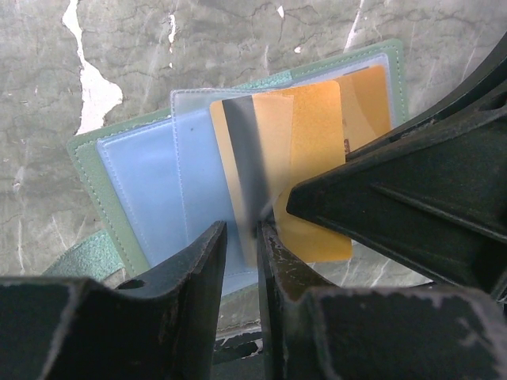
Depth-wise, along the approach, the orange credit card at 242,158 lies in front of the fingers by 1.8 centimeters.
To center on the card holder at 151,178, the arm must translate left.
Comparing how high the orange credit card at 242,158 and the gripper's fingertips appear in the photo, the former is higher.
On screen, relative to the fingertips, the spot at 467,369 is lower.
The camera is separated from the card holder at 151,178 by 14.0 centimeters.
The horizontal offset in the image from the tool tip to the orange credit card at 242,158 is 0.6 centimeters left.
